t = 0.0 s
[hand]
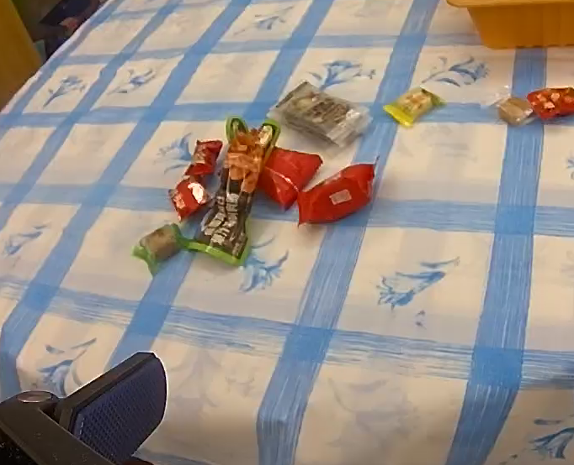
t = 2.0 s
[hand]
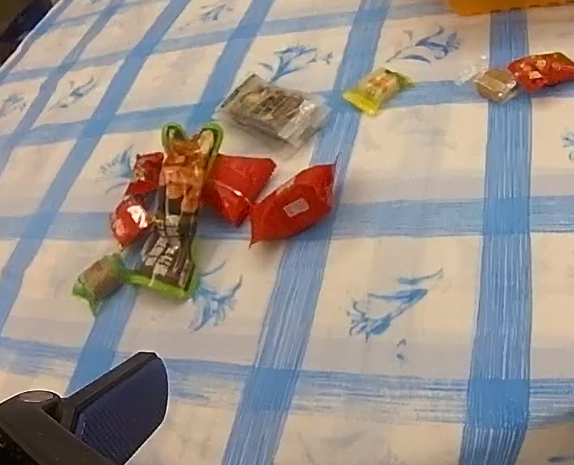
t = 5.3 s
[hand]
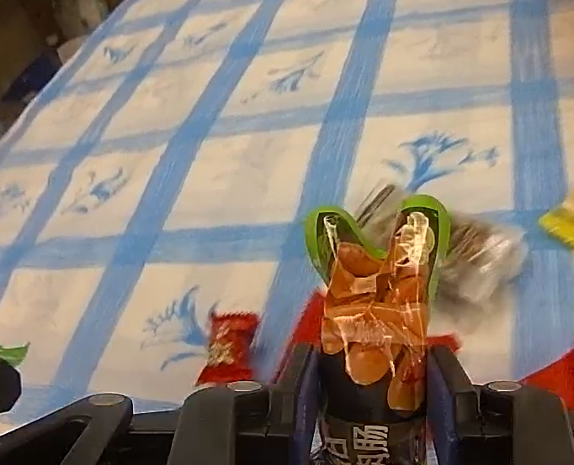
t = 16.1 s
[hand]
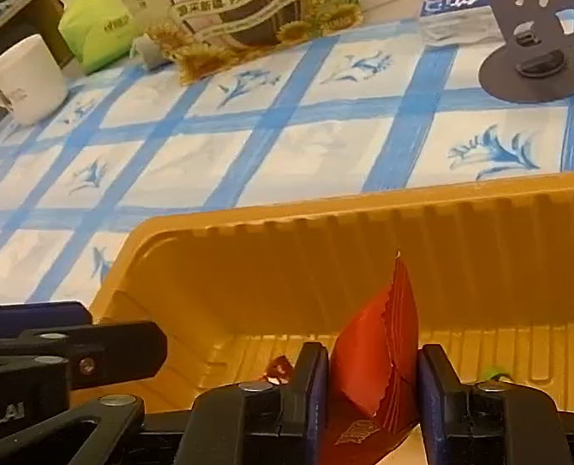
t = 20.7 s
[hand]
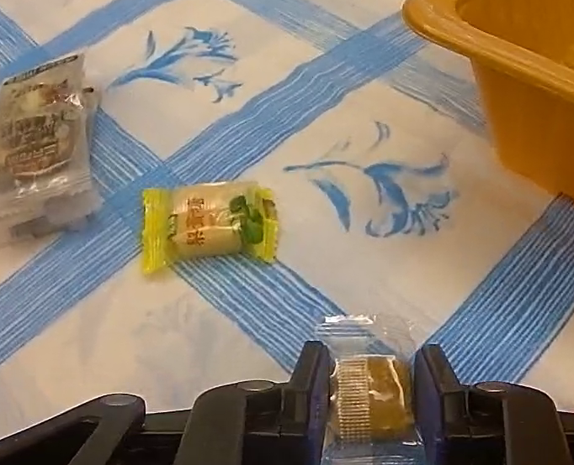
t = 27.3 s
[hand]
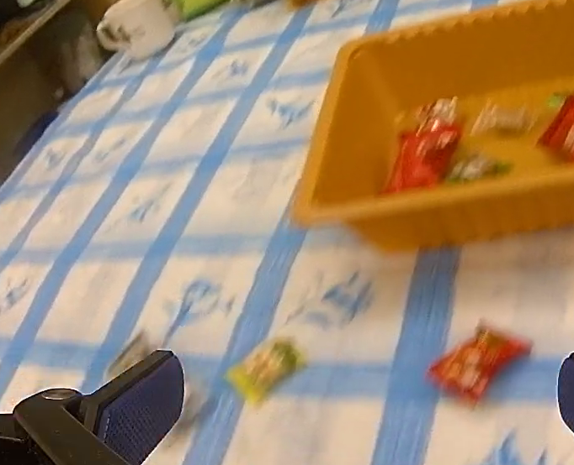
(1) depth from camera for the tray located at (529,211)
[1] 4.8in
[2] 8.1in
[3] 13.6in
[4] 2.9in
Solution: 3
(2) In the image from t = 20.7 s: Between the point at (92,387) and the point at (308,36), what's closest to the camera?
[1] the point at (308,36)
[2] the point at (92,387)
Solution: 2
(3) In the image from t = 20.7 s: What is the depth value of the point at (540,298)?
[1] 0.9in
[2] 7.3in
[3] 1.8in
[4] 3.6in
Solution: 2
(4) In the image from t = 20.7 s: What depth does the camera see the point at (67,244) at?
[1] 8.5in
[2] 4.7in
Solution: 1
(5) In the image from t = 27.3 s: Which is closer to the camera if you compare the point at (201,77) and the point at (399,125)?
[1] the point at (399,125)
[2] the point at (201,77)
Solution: 1
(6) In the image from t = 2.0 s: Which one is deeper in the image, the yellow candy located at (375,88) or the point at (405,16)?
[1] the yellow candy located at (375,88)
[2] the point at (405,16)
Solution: 2
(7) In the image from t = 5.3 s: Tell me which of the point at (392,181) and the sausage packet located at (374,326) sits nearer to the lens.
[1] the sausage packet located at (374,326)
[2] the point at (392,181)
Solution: 1
